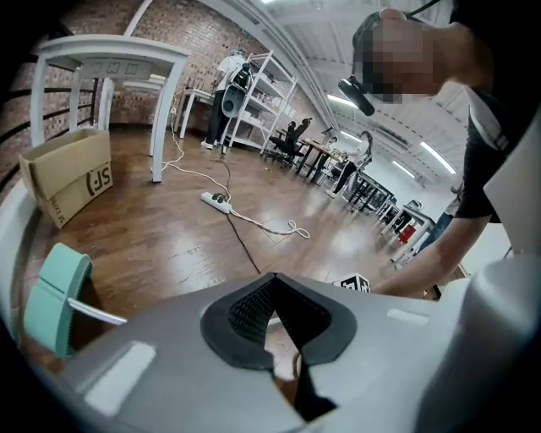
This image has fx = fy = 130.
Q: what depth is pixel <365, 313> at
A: ~4.9 cm.
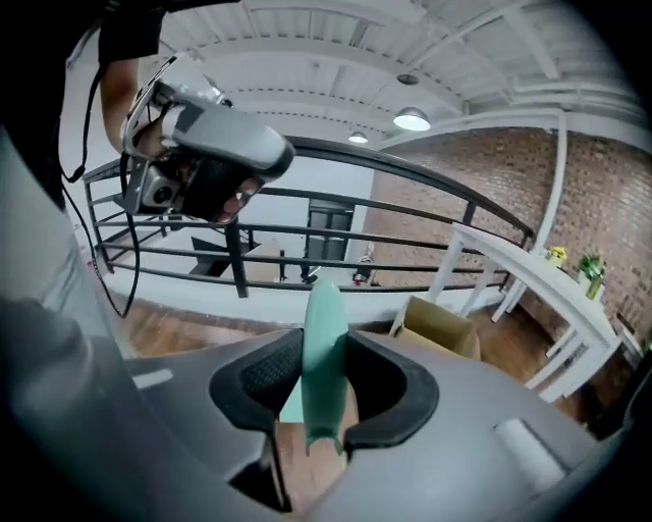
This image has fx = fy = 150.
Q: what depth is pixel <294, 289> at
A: ~88.4 cm.
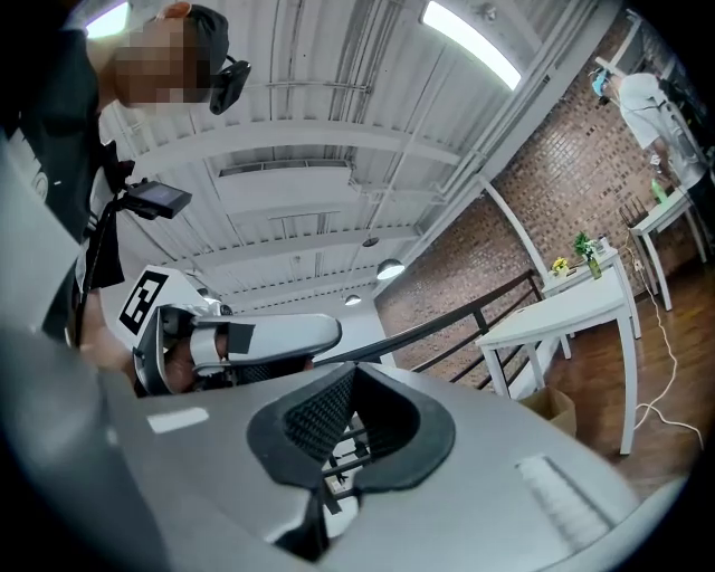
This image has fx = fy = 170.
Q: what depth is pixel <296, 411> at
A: ~5.8 cm.
